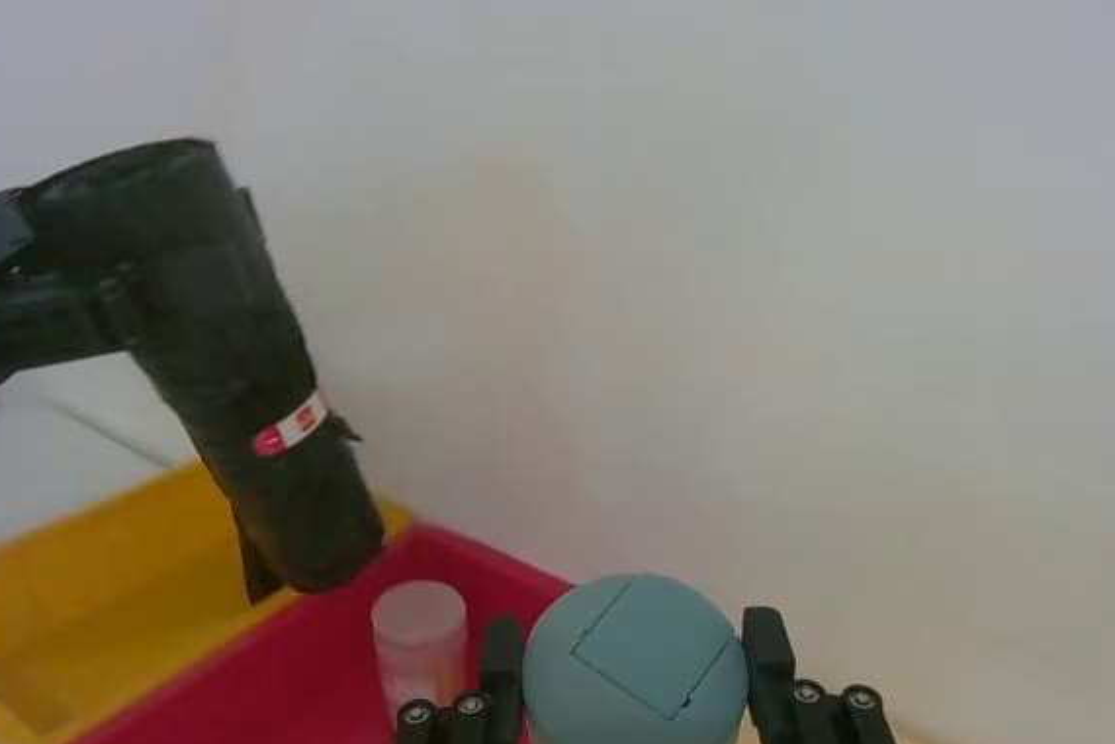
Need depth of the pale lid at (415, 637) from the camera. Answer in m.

Its depth is about 0.39 m.

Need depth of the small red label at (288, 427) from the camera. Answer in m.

Its depth is about 0.25 m.

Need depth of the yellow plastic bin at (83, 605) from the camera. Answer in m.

Its depth is about 0.49 m.

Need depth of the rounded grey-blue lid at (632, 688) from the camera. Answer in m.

Its depth is about 0.15 m.

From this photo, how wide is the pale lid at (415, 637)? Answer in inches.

About 2 in, judging by the image.

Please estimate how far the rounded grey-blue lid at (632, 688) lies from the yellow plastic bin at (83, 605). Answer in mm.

Estimated: 485 mm.

